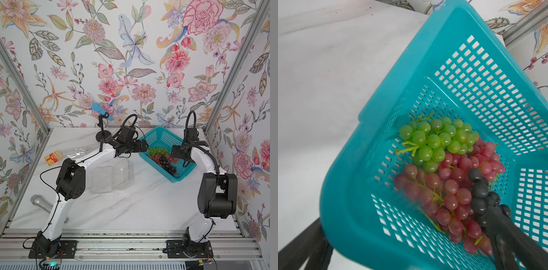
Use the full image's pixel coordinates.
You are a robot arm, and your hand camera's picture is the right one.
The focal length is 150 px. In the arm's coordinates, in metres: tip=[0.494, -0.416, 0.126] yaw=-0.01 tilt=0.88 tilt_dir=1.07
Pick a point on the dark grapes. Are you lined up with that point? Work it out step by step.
Dark grapes: at (479, 194)
Going straight down, the gripper lands at: (369, 198)
Error right in the image ≈ 0.123 m
Error up in the image ≈ 0.004 m
Image right, in the arm's axes = (cos(yaw), sin(yaw)) = (cos(-0.01), sin(-0.01)) = (1.000, -0.010)
Image up, in the arm's axes = (-sin(yaw), cos(yaw)) = (0.010, 1.000)
Move = error right * image right + error up * image up = 0.123 * (1.000, -0.010) + 0.004 * (0.010, 1.000) = (0.123, 0.003) m
Goal = tip + move = (0.494, -0.416) + (0.123, 0.003) = (0.617, -0.413) m
Distance to move = sqrt(0.123^2 + 0.003^2) = 0.123 m
Lined up (within 0.02 m)? 0.123 >= 0.02, so no
